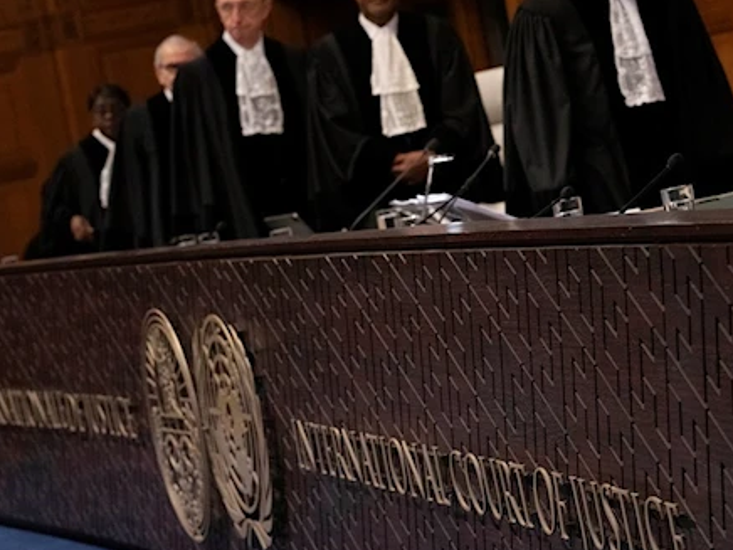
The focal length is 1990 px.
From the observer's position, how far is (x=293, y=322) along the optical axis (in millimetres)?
4912

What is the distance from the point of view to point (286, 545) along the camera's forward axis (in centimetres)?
510

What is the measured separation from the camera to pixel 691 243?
3.07 meters

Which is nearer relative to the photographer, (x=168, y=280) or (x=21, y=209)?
(x=168, y=280)

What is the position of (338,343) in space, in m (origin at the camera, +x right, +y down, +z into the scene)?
(-0.07, 0.16, 4.67)

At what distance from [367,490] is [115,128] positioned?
6.41 metres

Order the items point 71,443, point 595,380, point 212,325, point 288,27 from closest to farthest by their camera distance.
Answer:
point 595,380 → point 212,325 → point 71,443 → point 288,27

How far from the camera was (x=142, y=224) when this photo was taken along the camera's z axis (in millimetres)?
9207

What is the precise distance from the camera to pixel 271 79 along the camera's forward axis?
26.4 feet

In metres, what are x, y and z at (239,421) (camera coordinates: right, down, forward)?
(-0.33, 0.38, 5.22)

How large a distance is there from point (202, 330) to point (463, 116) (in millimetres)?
2168

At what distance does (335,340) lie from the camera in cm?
468

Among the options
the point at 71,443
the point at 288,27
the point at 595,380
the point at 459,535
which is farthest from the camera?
the point at 288,27

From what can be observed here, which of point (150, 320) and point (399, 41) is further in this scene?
point (399, 41)

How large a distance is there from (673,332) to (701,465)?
21cm

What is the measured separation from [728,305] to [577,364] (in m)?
0.57

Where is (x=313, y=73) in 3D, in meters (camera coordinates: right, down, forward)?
(-0.20, -0.76, 7.49)

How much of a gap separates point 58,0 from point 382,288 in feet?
31.4

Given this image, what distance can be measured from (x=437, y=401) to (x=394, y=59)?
337 centimetres

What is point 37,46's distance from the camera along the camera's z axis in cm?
1355

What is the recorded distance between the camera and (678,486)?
3.22 metres

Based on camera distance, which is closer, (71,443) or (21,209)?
(71,443)

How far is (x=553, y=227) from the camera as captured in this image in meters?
3.52
